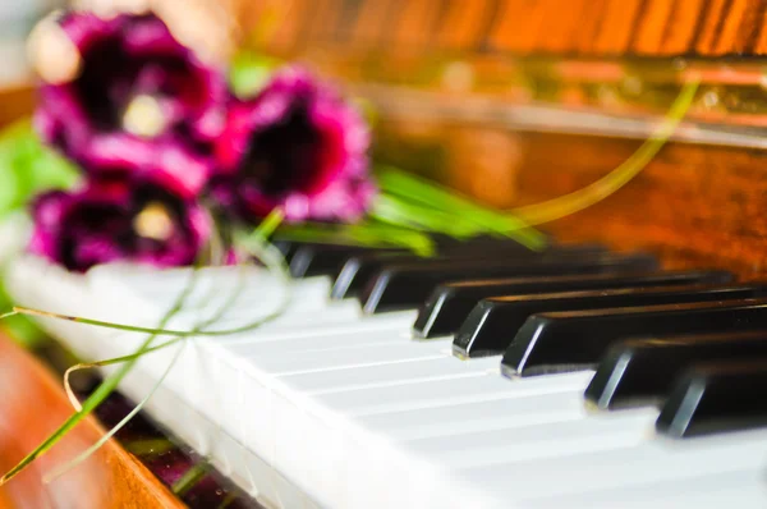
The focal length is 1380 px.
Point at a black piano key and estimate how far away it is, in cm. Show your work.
Pixel: (473, 292)
Edge pixels: (419, 312), (731, 274)
Size in the image = sqrt((731 - 419)^2 + (312 - 274)^2) = 314 px
Physical size: about 7.9 cm
Distance = focal length * physical size / size in the image = 1380 * 7.9 / 314 = 34.7 cm
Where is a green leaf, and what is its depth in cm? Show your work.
Pixel: (616, 174)
Edge pixels: (534, 224), (698, 83)
Size in the image = sqrt((698 - 534)^2 + (224 - 83)^2) = 216 px
Physical size: about 6.6 cm
Distance = focal length * physical size / size in the image = 1380 * 6.6 / 216 = 42.2 cm
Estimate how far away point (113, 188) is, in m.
0.426
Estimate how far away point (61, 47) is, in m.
0.436
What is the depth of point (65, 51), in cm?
43.6
